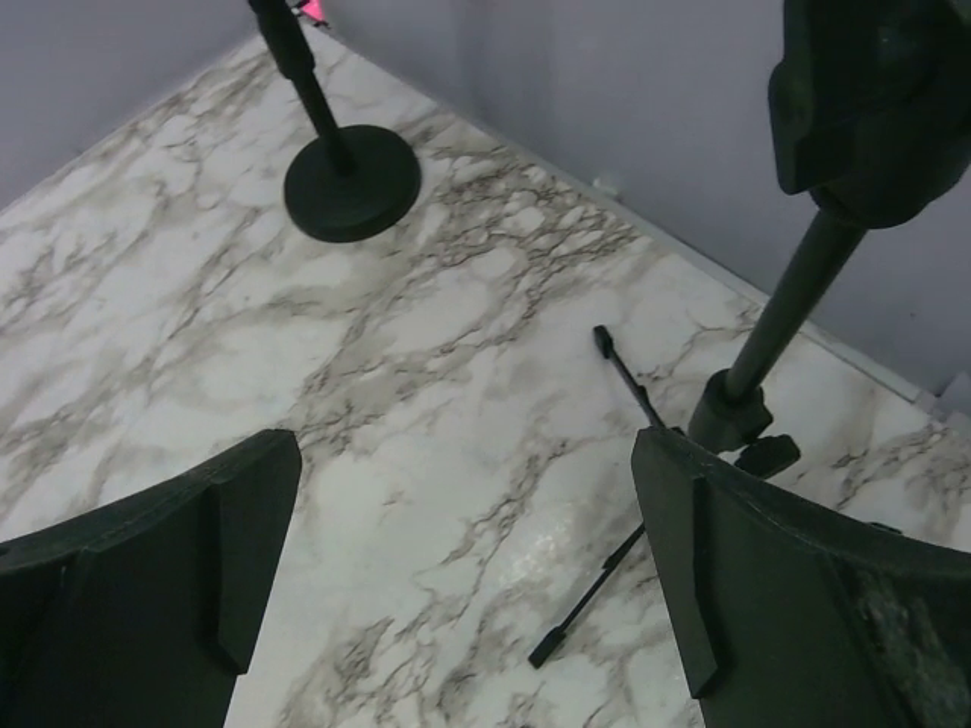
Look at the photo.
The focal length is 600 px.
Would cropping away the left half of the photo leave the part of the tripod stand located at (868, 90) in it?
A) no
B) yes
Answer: B) yes
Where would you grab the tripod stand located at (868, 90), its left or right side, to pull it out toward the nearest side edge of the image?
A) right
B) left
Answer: A) right
